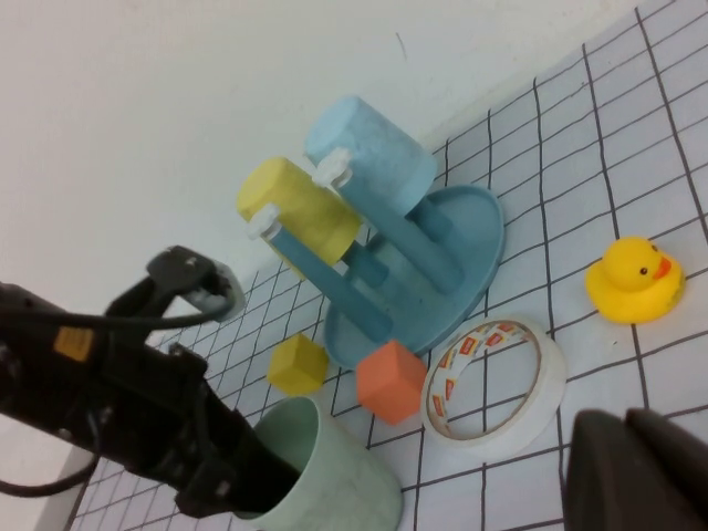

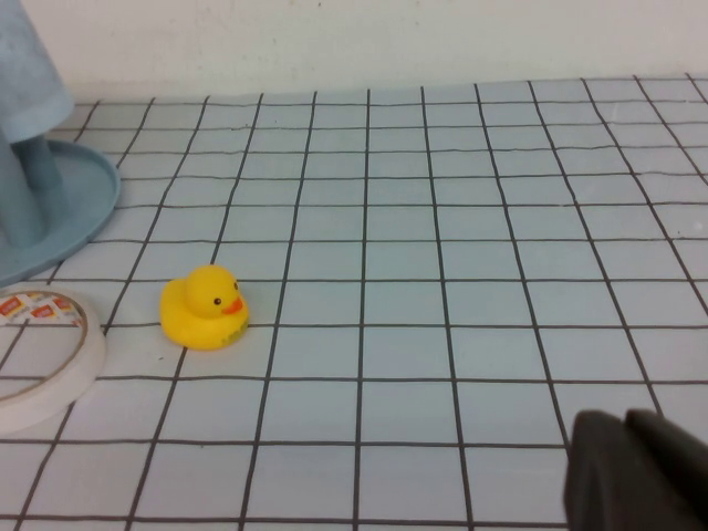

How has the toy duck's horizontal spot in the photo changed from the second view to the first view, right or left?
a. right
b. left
a
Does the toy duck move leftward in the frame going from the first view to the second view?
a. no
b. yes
b
